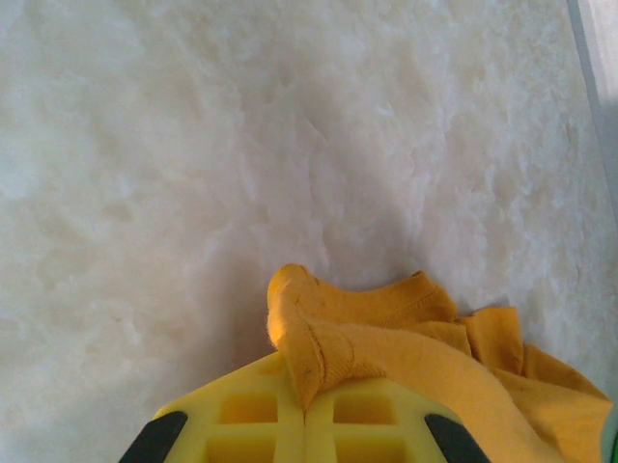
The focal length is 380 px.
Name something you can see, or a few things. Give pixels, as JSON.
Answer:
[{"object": "ribbed hem", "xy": [328, 338]}]

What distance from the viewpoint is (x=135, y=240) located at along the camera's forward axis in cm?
19.3

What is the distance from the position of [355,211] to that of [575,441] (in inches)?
9.74

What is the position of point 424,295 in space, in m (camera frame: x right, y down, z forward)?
(0.091, 0.046, 0.285)

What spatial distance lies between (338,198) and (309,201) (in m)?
0.023

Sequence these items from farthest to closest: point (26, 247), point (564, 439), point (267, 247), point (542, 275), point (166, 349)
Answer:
point (542, 275) → point (564, 439) → point (267, 247) → point (166, 349) → point (26, 247)

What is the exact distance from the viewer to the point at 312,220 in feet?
0.813

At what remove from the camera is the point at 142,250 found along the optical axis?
0.640 ft

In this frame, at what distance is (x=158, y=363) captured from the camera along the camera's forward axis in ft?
0.659

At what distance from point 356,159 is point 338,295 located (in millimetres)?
95

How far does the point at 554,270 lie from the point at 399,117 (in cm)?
27.0

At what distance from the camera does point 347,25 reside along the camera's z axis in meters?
0.257

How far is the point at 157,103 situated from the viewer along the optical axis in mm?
197

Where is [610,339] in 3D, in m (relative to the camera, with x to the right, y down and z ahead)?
(0.402, 0.136, 0.490)

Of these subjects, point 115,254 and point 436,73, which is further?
point 436,73

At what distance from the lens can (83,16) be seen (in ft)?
0.586

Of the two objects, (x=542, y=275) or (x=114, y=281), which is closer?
(x=114, y=281)

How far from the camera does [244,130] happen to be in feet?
0.729
